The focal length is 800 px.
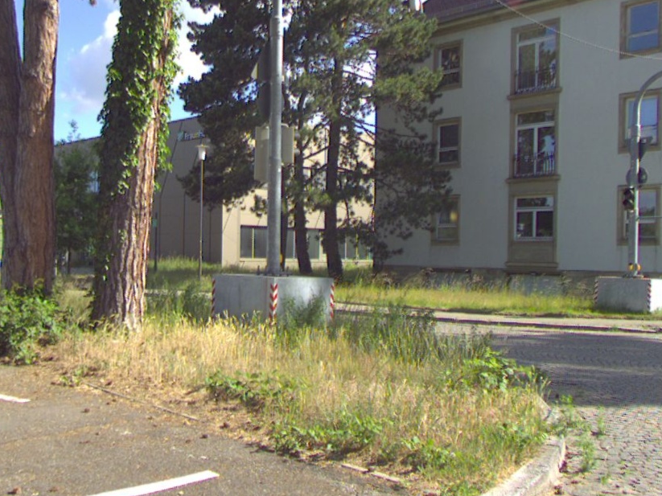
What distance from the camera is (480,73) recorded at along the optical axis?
37.9m

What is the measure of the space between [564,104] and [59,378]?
101 feet

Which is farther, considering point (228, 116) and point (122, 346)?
point (228, 116)

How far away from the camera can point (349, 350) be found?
974 cm

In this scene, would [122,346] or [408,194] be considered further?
[408,194]

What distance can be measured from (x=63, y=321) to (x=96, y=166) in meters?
2.08

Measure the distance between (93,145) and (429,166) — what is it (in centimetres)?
2611

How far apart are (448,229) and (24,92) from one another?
104ft

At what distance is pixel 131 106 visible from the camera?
32.9 feet

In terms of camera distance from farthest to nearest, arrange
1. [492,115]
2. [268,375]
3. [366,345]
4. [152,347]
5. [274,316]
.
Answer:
1. [492,115]
2. [274,316]
3. [366,345]
4. [152,347]
5. [268,375]

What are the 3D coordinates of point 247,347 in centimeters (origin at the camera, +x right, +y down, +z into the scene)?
(-98, 112, 933)

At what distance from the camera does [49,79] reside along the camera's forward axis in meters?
9.83

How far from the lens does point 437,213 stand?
39347 millimetres

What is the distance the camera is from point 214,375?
24.3 feet

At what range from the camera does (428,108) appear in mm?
39630

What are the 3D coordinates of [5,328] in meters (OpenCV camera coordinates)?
(-3.97, 0.96, 9.26)

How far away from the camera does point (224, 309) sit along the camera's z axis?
1278 centimetres

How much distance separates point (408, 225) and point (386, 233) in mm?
1260

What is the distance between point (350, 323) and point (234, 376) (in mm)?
4245

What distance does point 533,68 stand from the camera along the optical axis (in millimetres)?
36292

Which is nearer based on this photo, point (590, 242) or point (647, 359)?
point (647, 359)

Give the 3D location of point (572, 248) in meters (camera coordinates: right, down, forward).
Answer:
(9.50, 0.01, 35.10)

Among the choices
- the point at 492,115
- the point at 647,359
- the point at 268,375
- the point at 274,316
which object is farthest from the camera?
the point at 492,115
